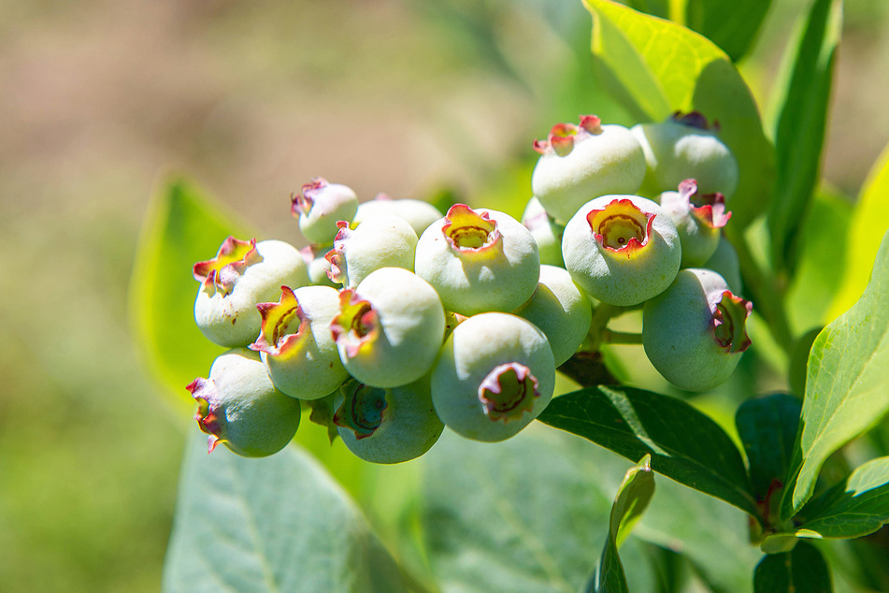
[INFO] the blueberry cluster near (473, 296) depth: 9.2 centimeters.
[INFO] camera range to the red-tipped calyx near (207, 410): 10.0 centimeters.
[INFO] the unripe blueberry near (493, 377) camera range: 8.9 centimeters.
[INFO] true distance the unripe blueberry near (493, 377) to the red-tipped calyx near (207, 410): 3.0 centimeters.
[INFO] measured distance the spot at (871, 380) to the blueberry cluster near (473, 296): 3.8 centimeters.
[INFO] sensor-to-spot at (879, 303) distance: 9.4 centimeters.
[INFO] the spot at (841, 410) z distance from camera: 9.9 centimeters.
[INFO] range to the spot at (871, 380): 9.6 centimeters.
